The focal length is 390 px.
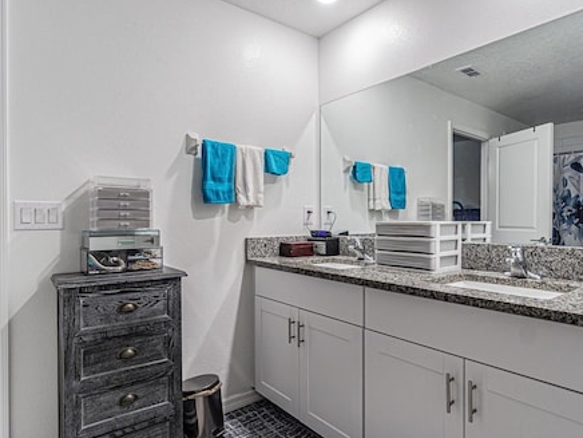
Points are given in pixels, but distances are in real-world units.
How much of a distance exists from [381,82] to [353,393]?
1749 mm

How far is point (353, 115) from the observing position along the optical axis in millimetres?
2597

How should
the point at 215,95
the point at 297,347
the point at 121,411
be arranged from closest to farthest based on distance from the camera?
1. the point at 121,411
2. the point at 297,347
3. the point at 215,95

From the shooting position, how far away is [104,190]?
1949 mm

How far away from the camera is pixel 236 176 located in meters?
2.41

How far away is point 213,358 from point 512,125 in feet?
6.73

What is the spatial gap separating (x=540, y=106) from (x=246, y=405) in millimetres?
2291

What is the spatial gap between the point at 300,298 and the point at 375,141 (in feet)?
3.67

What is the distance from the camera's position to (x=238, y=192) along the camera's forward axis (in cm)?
241

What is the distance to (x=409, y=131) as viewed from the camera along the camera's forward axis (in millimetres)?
2281

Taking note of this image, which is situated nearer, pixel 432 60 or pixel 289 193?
pixel 432 60

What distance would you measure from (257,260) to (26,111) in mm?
1301

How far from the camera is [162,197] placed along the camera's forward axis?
2.24 metres

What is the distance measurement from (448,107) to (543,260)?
93cm

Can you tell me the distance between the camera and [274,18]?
8.58ft

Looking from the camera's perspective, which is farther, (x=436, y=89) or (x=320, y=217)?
(x=320, y=217)

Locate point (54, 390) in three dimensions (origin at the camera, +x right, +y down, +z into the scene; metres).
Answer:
(-1.08, 0.79, 1.92)

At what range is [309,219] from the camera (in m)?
2.79

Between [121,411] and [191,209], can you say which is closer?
[121,411]

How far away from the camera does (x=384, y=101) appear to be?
7.83 feet

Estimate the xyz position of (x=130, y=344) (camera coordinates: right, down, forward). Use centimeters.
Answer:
(-68, 54, 177)

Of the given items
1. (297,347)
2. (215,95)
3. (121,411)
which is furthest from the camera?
(215,95)

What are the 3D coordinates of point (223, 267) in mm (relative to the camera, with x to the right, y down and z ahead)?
(-392, 293, 2425)
